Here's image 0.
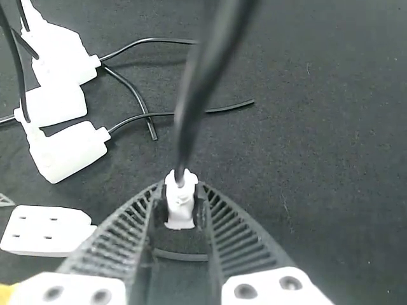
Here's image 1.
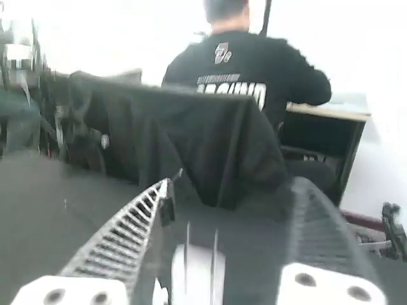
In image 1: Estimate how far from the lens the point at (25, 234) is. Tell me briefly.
It's roughly 0.456 metres from the lens.
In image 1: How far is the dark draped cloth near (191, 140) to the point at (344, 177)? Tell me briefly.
Straight line: 1.023 metres.
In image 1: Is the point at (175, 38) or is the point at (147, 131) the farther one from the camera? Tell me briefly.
Farther: the point at (175, 38)
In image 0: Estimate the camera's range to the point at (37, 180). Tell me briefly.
0.224 metres, roughly.
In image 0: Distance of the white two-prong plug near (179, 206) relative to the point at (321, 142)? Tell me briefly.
Roughly 0.162 metres in a straight line.
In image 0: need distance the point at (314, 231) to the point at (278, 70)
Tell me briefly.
The distance is about 0.151 metres.
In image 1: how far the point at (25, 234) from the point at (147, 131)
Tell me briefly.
It's about 0.268 metres.
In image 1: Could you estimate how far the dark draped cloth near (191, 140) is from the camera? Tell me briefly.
About 0.554 metres.
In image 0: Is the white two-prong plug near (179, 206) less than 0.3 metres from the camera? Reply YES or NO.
YES
